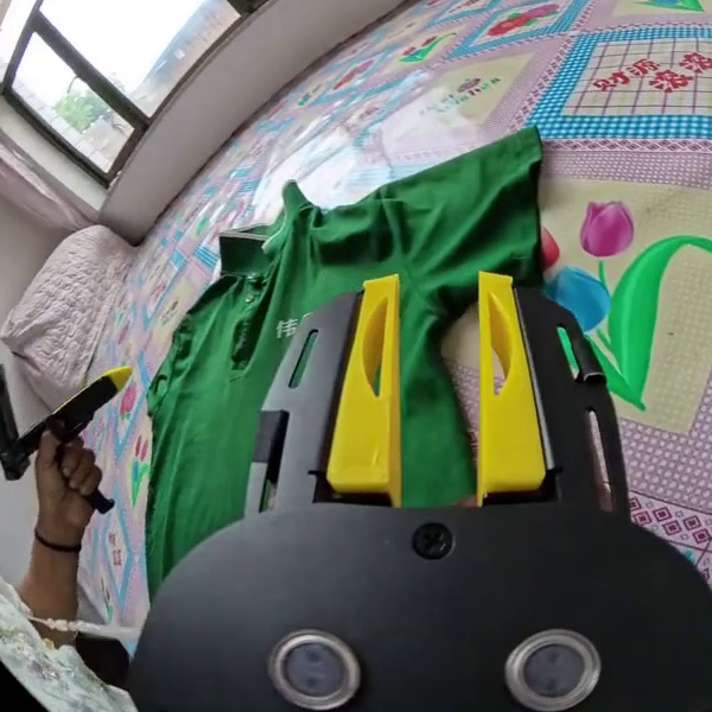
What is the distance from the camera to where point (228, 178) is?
0.989 m

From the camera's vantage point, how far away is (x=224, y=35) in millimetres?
1107

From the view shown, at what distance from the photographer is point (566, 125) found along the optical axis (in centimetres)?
21.2

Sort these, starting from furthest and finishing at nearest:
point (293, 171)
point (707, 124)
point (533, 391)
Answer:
point (293, 171) → point (707, 124) → point (533, 391)

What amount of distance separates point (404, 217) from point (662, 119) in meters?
0.261

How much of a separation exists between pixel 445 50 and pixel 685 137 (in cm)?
52.5

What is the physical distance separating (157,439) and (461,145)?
24.76 inches

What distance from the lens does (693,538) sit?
97 millimetres

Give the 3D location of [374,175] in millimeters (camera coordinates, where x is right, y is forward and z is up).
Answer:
(16, 391, 232)

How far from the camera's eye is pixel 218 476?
372 mm

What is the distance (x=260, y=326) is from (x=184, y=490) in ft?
0.802

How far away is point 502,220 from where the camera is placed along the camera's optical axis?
22.1 centimetres

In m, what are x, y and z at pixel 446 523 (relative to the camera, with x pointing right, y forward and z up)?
(0.013, 0.052, -0.029)

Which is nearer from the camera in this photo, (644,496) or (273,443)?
(273,443)

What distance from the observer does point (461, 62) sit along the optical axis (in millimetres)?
381

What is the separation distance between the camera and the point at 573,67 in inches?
8.82

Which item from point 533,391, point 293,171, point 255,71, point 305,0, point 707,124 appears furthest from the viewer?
point 255,71

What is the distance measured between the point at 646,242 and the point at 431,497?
217mm

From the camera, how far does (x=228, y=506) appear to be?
343 millimetres

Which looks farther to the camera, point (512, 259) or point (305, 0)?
point (305, 0)

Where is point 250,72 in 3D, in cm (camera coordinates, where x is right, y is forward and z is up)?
(-58.0, 117.4, 124.2)

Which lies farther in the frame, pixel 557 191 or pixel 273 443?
pixel 557 191

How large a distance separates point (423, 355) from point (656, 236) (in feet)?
0.595
